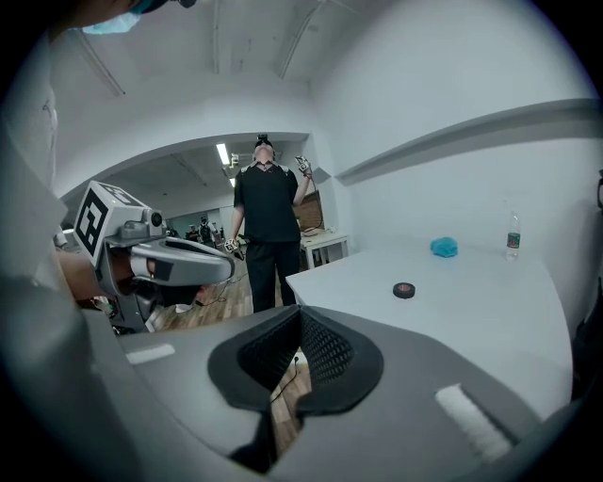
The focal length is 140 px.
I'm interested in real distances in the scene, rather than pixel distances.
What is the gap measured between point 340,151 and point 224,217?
510.4cm

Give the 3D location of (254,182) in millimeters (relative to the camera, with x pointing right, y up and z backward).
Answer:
(-356, 420, -1003)

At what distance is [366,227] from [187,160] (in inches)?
194.90

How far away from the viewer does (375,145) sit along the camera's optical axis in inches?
40.45

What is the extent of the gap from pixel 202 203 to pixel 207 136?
4722 mm

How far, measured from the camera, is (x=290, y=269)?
1161mm

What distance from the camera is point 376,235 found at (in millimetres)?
1464

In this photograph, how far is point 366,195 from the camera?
4.791 feet

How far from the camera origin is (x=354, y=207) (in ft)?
5.56

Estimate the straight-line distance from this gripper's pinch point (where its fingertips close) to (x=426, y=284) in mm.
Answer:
549

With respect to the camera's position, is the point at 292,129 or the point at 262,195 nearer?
the point at 262,195

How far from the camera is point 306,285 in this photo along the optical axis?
0.59 meters

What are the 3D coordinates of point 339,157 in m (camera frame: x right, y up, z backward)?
(0.435, 0.933, -1.499)

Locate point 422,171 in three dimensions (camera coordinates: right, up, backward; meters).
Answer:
(0.930, 0.512, -0.847)

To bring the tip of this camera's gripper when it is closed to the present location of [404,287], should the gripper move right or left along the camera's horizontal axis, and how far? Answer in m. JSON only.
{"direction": "right", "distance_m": 0.347}

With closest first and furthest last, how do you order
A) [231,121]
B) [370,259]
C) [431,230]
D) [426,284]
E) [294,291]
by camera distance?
[426,284]
[294,291]
[370,259]
[431,230]
[231,121]

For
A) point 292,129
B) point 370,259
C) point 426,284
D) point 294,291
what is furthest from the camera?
point 292,129

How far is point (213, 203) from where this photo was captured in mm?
4997

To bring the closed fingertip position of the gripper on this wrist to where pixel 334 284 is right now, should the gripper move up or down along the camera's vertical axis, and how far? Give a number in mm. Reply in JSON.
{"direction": "down", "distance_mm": 141}

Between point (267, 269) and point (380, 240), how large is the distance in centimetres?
119.2

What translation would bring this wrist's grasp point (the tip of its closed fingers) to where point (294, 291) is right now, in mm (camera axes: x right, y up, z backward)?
(-26, -174, -474)

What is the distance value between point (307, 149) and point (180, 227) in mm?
5643

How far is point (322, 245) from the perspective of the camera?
1437 millimetres

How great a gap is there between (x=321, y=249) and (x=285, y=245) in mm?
1333

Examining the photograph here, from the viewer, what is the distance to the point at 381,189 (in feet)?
4.18

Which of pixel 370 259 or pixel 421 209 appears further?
pixel 421 209

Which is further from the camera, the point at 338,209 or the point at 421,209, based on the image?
the point at 338,209
